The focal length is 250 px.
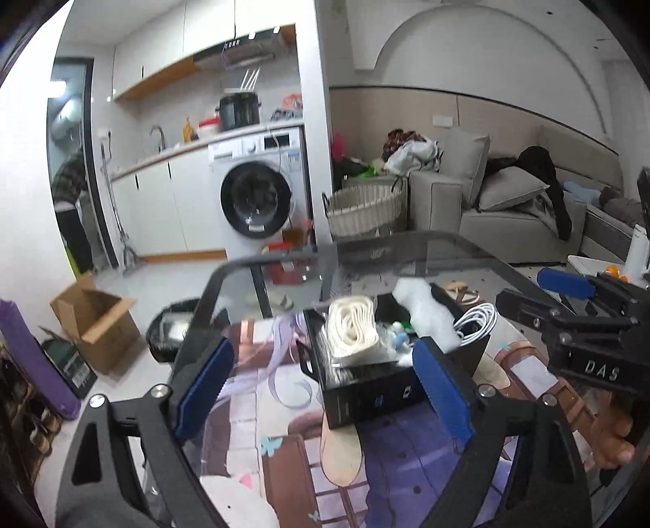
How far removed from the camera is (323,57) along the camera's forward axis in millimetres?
1096

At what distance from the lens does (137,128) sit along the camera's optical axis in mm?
1680

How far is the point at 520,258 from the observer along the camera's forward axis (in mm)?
1230

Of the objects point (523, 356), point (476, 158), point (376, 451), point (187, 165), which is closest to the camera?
point (376, 451)

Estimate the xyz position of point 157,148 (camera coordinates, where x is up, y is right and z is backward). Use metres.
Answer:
(1.183, -1.617, -1.813)

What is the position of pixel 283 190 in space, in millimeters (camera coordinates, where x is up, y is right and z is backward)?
(436, -221, -1312)

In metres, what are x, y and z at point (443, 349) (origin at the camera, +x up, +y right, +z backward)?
(-0.072, 0.109, -0.201)

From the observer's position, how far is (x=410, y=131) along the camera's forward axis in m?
1.513

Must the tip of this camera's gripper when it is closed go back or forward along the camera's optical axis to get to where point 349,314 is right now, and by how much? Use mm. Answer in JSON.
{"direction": "forward", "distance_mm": 128}

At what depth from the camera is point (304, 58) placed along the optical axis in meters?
1.036

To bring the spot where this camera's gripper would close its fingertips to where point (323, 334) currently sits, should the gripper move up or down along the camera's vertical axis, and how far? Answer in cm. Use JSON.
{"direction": "down", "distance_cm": 3.0}

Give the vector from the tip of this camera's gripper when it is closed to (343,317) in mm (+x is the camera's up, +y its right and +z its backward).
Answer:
(-14, 20, -124)

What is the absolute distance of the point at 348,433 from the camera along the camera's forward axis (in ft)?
0.682

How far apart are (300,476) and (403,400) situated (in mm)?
124

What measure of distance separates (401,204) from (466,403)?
1.529 metres

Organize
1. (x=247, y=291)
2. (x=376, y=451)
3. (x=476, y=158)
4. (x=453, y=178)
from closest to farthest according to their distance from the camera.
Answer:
(x=376, y=451) → (x=247, y=291) → (x=476, y=158) → (x=453, y=178)

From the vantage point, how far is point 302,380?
0.905 feet

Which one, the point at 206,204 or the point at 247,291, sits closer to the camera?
the point at 247,291

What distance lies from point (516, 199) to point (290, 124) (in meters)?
1.395

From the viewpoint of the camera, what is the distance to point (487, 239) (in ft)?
3.918

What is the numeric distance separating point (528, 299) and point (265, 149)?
1431 millimetres

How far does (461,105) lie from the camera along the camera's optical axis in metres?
1.439

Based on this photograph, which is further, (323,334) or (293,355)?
(293,355)

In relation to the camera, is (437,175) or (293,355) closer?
(293,355)

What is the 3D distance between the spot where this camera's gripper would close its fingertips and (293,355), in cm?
20.4

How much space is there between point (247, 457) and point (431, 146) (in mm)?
1775

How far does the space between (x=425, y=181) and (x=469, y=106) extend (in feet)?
3.547
